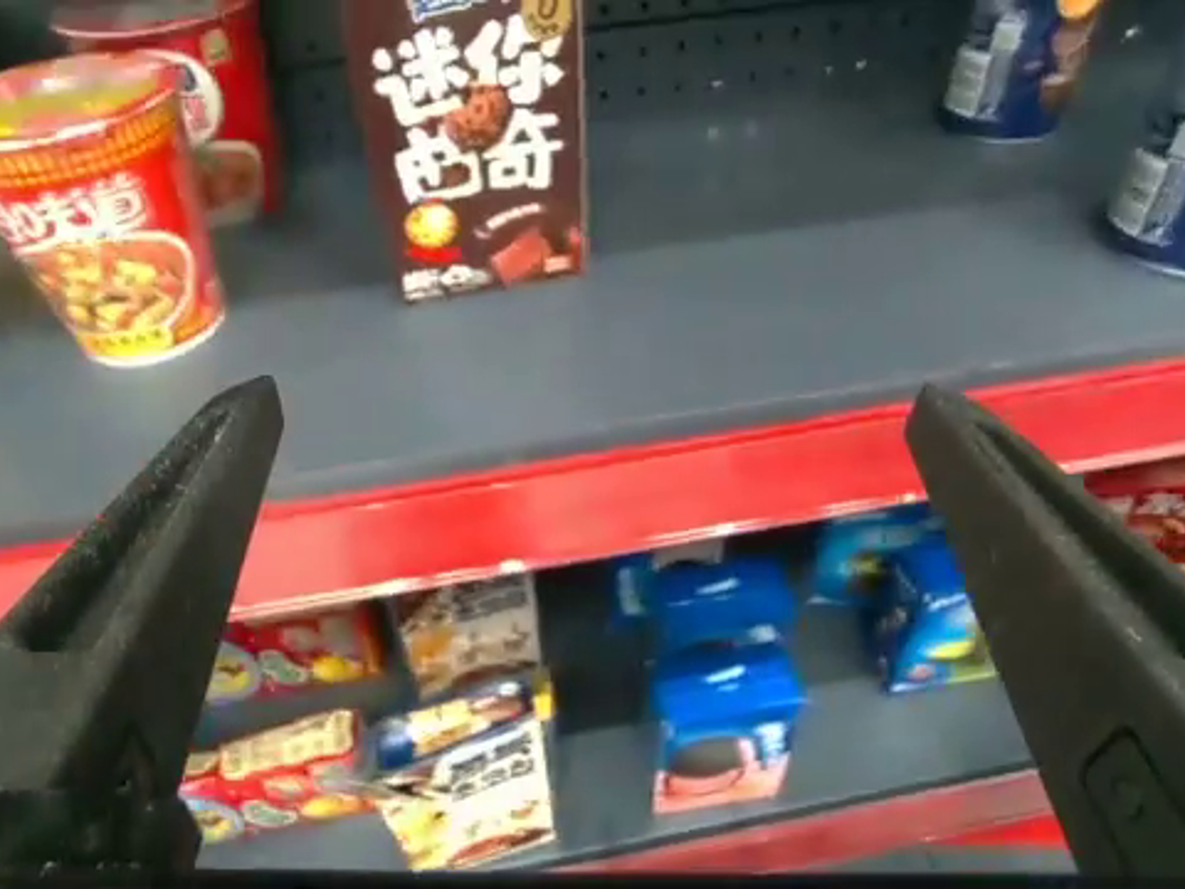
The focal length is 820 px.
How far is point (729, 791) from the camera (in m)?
0.571
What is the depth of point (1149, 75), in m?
0.534
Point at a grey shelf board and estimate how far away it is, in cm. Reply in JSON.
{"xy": [845, 255], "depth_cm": 38.5}
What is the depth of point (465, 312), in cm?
35.9
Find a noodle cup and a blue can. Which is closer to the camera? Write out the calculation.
Noodle cup: at (62, 144), depth: about 27.1 cm
Blue can: at (1028, 40), depth: about 41.8 cm
Comparison: 27.1 < 41.8
Closer to the camera: noodle cup
